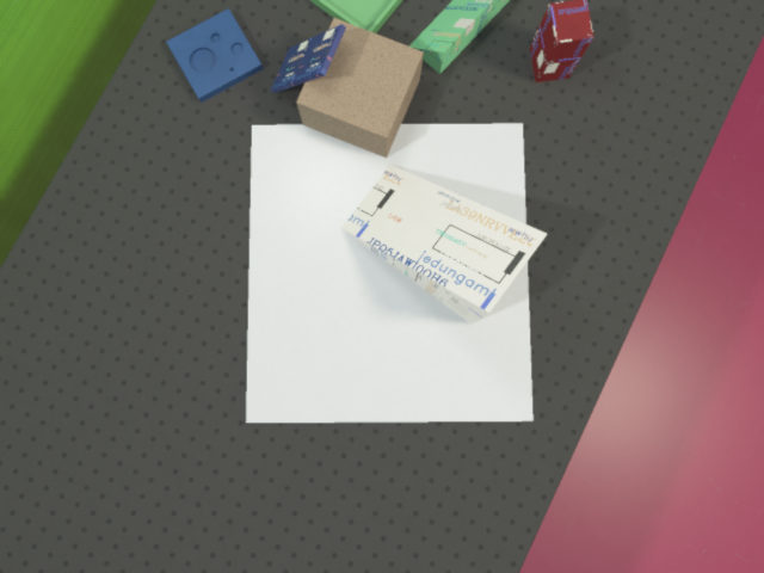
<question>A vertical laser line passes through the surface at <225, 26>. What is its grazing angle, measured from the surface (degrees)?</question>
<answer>90</answer>
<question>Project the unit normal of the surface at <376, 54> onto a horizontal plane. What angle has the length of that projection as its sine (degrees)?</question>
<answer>0</answer>
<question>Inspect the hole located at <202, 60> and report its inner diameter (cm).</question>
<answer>3.0</answer>
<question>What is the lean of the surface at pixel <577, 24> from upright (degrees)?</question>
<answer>90</answer>
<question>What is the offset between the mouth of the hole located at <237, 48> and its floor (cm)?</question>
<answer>0.4</answer>
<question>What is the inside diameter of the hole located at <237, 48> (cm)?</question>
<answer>1.5</answer>
